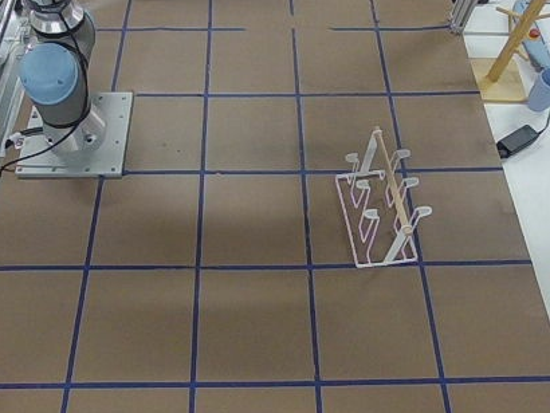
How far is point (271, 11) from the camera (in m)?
1.454
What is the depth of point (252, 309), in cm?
101.6
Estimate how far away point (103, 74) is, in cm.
134.0
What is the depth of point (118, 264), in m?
1.065
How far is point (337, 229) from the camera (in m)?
1.102
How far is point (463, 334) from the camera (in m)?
0.985
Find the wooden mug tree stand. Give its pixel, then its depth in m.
(495, 79), 1.395 m
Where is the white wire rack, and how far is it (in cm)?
(381, 223), 111.0 cm
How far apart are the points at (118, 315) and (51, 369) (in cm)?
15.6
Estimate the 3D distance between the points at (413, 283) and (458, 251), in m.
0.131
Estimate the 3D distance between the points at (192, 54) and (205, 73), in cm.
7.6
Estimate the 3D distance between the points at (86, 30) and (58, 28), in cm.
6.8
